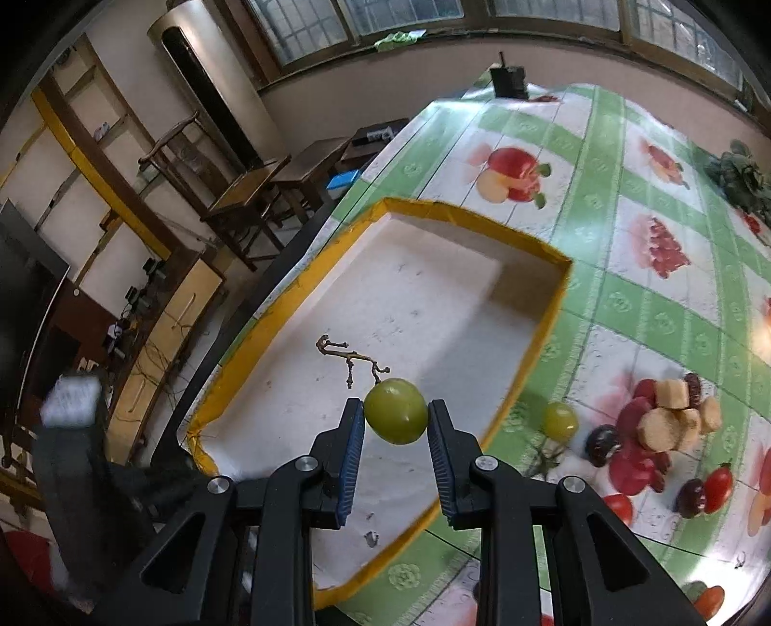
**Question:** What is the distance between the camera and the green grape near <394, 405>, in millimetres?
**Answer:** Its depth is about 110 mm.

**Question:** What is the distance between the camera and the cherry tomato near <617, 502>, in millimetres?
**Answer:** Its depth is about 116 mm.

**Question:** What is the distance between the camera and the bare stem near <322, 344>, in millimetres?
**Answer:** Its depth is about 250 mm.

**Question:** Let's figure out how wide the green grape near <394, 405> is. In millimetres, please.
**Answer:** About 24 mm.

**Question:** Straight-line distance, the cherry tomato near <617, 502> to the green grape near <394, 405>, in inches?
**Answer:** Around 6.0 in.

